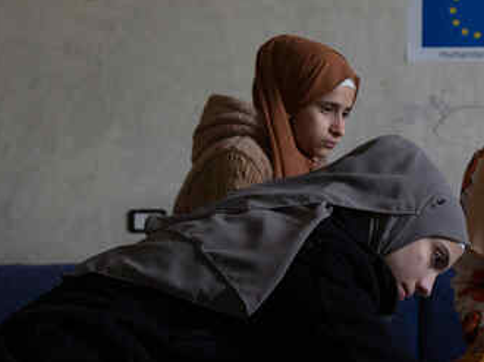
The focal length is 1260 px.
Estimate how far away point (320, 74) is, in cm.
285.1
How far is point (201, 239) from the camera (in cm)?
197.0
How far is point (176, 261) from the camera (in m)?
1.96
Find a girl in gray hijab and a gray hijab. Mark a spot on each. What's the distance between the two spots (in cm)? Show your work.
Girl in gray hijab: pixel (220, 359), depth ≈ 197.6 cm
Gray hijab: pixel (283, 223), depth ≈ 197.8 cm
Difference in the image plane ≈ 23.6 cm
Depth difference = 197.8 - 197.6 = 0.2 cm
Distance = √(difference in the image plane² + depth difference²) = √(23.6² + 0.2²) = 23.6 cm
